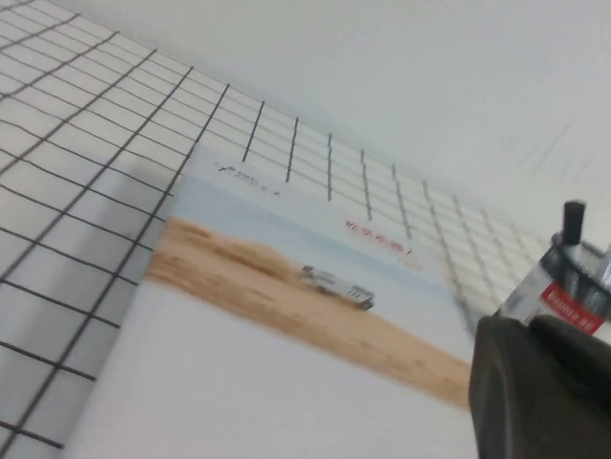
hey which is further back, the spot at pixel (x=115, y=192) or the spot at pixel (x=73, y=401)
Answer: the spot at pixel (x=115, y=192)
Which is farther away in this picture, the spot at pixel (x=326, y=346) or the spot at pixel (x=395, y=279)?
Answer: the spot at pixel (x=395, y=279)
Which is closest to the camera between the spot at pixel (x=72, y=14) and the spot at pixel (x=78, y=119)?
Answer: the spot at pixel (x=78, y=119)
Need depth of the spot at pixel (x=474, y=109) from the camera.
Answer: 0.748 m
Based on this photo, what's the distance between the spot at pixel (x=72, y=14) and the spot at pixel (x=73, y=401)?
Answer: 0.580 m
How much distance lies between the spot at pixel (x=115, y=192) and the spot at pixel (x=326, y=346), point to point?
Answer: 0.212 m
